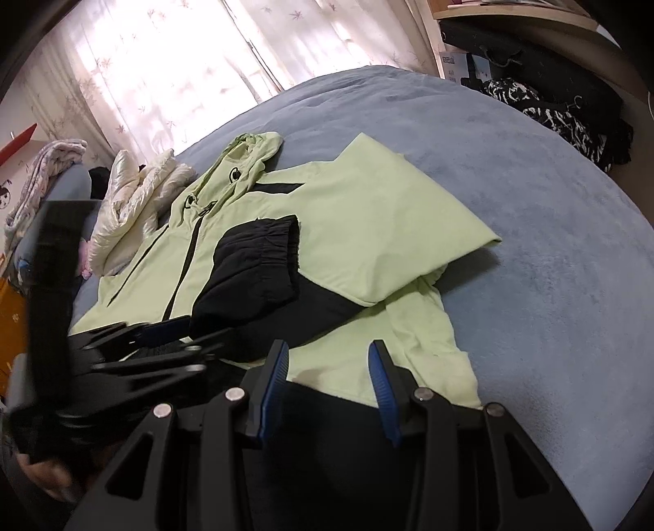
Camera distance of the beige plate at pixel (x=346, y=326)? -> I don't see the beige plate anywhere in the frame.
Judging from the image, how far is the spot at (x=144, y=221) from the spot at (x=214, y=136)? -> The spot at (x=144, y=221) and the spot at (x=214, y=136) sit about 671 mm from each other.
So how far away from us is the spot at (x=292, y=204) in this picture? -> The estimated depth of the spot at (x=292, y=204) from the camera is 285 mm.
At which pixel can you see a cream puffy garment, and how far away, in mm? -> (x=135, y=192), 423 mm
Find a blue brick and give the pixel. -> I don't see any blue brick in this image.
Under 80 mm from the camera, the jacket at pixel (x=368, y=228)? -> No
